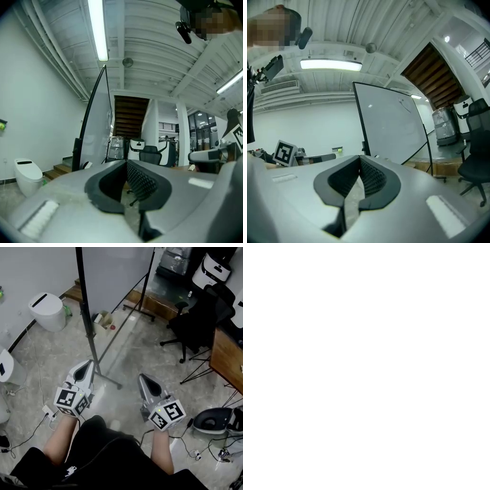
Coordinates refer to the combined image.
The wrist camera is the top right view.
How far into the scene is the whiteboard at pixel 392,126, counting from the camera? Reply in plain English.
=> Looks like 0.733 meters.
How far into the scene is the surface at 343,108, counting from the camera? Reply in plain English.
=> Looks like 2.396 meters.
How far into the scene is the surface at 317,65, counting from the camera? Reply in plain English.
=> Looks like 0.916 meters.
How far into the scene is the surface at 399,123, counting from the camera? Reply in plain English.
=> Looks like 0.812 meters.
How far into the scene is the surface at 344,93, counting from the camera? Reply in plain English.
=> Looks like 2.007 meters.
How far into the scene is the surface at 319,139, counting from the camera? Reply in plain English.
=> Looks like 1.803 meters.
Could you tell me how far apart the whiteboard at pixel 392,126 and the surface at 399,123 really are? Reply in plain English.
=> Estimated: 0.143 meters.
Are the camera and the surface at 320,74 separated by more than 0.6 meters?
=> Yes
